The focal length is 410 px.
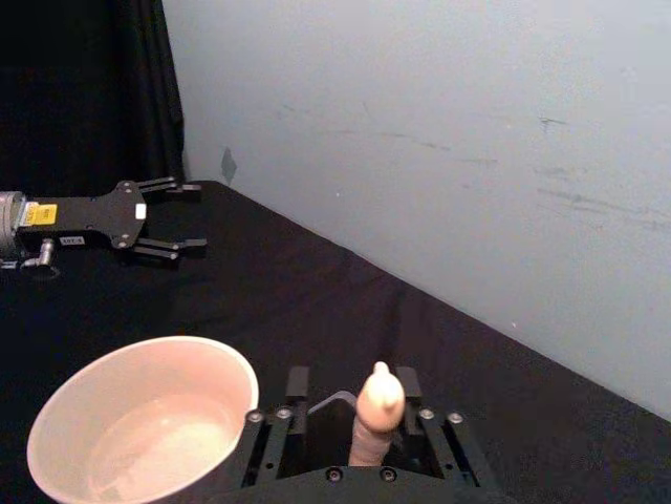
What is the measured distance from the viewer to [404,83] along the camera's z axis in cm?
45.5

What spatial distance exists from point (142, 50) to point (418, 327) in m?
0.806

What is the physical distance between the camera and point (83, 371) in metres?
0.278

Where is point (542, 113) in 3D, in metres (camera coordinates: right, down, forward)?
(0.181, -0.120, 0.355)

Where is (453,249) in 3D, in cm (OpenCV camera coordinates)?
(13.7, -0.3, 47.0)

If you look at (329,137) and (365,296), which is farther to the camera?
(329,137)

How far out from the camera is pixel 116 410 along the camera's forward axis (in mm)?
296

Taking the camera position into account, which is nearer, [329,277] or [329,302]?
[329,302]

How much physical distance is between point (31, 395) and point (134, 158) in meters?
0.710

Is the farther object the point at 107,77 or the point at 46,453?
the point at 107,77

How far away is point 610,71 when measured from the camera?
309 millimetres

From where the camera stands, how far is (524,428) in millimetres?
329

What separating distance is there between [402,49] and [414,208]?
6.91 inches

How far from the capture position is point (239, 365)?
0.292 m

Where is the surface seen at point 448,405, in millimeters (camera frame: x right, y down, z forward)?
(98, 131, 350)

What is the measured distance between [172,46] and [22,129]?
13.29 inches

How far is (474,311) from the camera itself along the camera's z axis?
0.473 metres

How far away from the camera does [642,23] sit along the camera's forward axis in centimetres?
28.7

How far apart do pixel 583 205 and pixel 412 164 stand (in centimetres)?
18.8

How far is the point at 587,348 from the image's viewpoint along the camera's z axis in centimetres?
38.4

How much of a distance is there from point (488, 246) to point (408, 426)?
0.337 m

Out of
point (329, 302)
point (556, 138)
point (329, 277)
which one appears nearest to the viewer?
point (556, 138)

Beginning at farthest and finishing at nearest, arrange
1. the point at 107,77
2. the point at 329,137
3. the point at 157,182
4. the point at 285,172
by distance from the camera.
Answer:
the point at 107,77 > the point at 285,172 > the point at 329,137 > the point at 157,182
